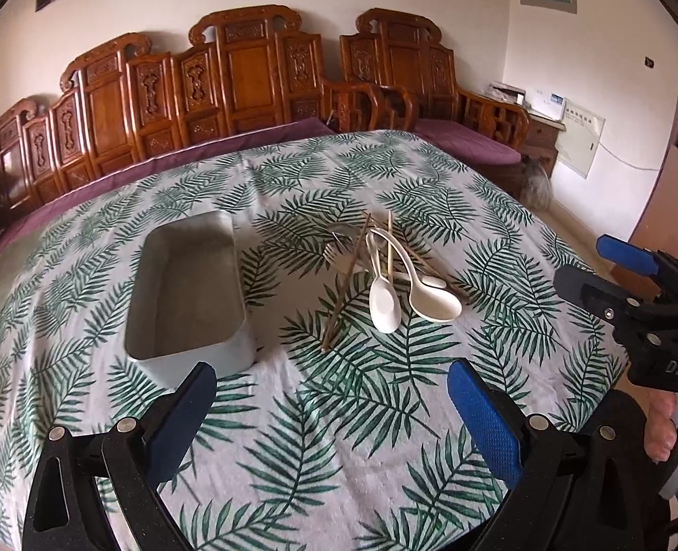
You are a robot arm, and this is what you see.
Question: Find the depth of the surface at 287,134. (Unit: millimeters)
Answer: roughly 1066mm

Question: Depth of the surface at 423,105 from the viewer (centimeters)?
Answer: roughly 134.4cm

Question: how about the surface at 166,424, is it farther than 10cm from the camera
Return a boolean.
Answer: false

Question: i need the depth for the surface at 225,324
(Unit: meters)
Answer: roughly 0.284m

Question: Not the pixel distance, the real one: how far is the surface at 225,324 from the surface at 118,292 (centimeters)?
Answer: roughly 18.9cm

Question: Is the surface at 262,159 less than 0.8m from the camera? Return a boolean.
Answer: true

